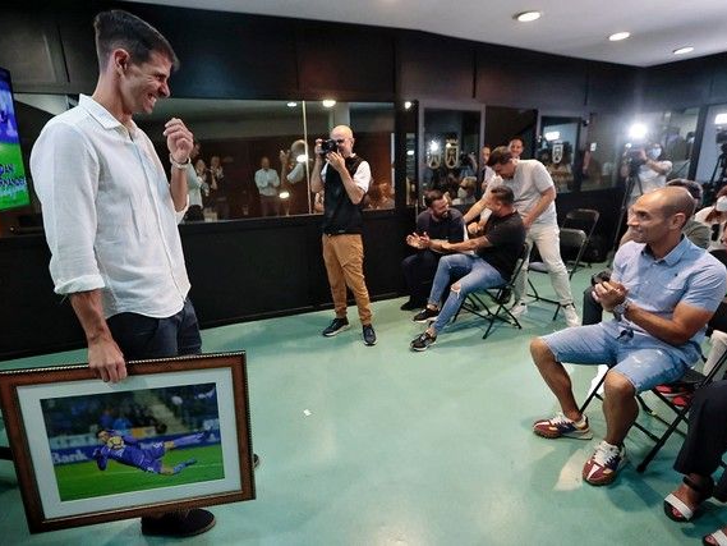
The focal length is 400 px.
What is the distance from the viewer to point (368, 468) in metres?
1.79

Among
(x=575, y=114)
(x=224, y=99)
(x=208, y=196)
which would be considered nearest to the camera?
(x=224, y=99)

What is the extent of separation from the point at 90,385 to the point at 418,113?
3469mm

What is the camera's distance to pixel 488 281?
3.02 meters

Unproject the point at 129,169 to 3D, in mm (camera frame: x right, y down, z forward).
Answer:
(-669, -296, 1126)

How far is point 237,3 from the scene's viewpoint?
2813 mm

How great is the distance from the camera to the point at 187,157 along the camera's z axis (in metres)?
1.32

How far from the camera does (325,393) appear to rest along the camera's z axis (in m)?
2.40

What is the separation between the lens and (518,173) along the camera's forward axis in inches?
129

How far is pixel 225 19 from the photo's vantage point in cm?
301

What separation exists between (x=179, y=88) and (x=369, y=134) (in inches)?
74.0

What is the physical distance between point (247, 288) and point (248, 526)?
7.42ft

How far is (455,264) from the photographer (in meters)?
3.24

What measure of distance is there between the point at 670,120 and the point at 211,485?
731cm

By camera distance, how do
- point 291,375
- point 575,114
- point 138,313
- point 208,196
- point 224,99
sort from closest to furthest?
point 138,313
point 291,375
point 224,99
point 208,196
point 575,114

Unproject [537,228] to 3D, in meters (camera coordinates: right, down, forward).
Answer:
(1.45, -0.37, 3.34)

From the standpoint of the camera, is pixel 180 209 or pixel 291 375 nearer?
pixel 180 209

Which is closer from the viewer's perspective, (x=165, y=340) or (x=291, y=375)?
(x=165, y=340)

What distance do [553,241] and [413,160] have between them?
1474 millimetres

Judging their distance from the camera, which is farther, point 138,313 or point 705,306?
point 705,306

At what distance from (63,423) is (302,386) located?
147 centimetres

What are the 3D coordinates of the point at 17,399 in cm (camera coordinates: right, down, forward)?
(-93, 34, 105)

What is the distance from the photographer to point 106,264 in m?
1.09
